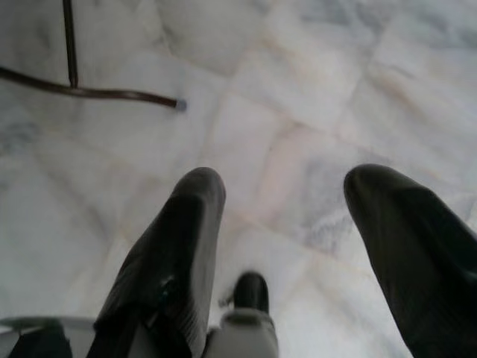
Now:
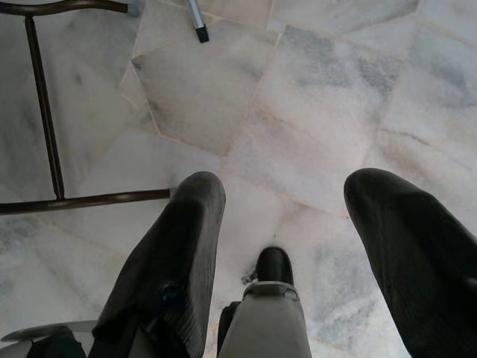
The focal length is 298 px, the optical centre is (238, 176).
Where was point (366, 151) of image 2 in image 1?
[357, 80]
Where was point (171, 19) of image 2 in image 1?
out of view
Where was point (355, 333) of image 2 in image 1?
[339, 239]
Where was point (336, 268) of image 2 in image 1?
[326, 181]
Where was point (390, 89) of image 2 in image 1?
[382, 29]
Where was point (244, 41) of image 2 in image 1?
out of view
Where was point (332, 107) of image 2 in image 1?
[329, 40]
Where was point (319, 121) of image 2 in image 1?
[317, 52]
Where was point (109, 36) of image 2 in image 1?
out of view
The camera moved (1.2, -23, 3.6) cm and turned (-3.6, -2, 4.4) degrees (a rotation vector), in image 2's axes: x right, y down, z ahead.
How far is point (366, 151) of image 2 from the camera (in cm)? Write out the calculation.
In image 1: (357, 80)
Lens distortion: small
With the camera's turn undone = (357, 80) rotated by (3.6, 2, -4.4) degrees = (363, 48)
Parallax in y = 48 − 151 = -103 px
Pixels from centre = 48 − 176 = -128 px
Depth = (focal length × move down − pixels from centre × move ahead) ÷ parallax = (298 × (-23) − (-128) × 3.6) ÷ (-103) = (-6854 − (-460.8)) ÷ (-103) = -6393.2 ÷ (-103) = 62.1 cm
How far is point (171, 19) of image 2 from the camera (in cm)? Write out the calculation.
In image 1: out of view, so can't triangulate
Depth by eye ≈ 68.0 cm
